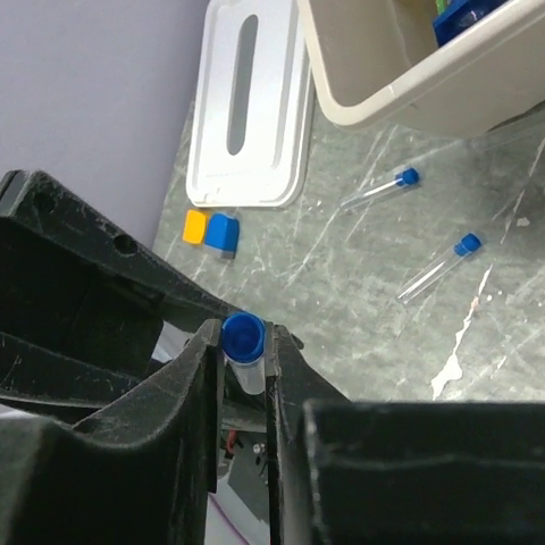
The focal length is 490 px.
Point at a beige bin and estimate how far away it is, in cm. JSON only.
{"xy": [451, 90], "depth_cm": 28.1}
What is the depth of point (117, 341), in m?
0.209
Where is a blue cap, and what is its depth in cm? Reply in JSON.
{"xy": [243, 328], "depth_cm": 13.8}
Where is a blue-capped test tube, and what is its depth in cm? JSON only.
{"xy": [464, 249], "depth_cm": 37.9}
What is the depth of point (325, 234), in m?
0.500
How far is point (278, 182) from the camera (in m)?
0.539
